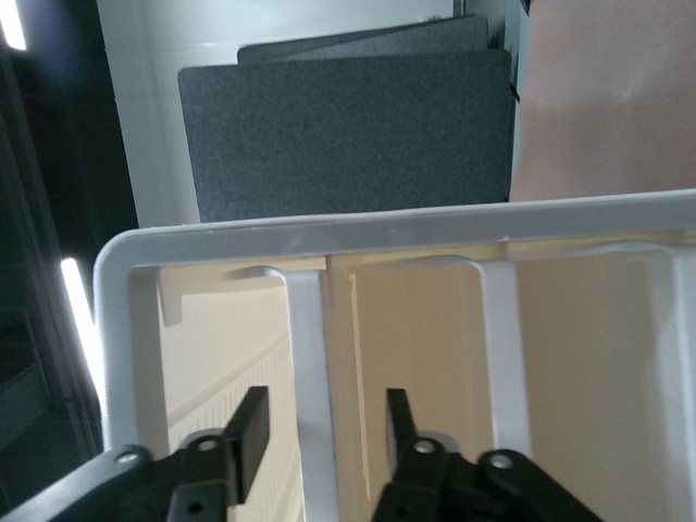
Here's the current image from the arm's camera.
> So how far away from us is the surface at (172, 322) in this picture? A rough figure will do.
17 cm.
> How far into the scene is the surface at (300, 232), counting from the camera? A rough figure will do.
14 cm.
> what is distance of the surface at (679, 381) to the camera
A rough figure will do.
16 cm.
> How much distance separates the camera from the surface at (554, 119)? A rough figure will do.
43 cm.
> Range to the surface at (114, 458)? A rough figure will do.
11 cm.
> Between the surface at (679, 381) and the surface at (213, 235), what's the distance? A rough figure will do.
18 cm.
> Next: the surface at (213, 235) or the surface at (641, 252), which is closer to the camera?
The surface at (213, 235).
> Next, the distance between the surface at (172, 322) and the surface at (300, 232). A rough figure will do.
7 cm.
